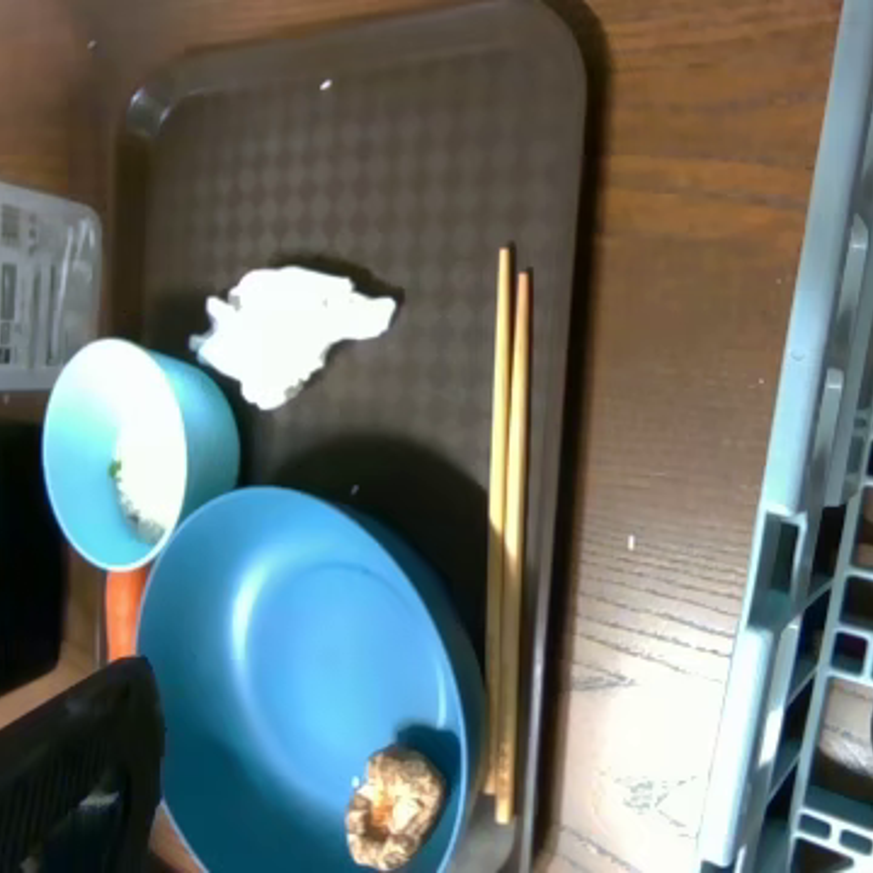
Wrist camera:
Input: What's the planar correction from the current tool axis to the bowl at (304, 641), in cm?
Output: 11.4 to the left, 19.1 down
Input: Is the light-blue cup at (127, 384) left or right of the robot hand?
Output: left
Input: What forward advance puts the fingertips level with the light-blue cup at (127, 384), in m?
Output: 0.326
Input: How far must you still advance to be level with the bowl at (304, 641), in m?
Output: 0.247
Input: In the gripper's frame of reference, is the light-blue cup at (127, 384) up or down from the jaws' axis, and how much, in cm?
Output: 8.2 down
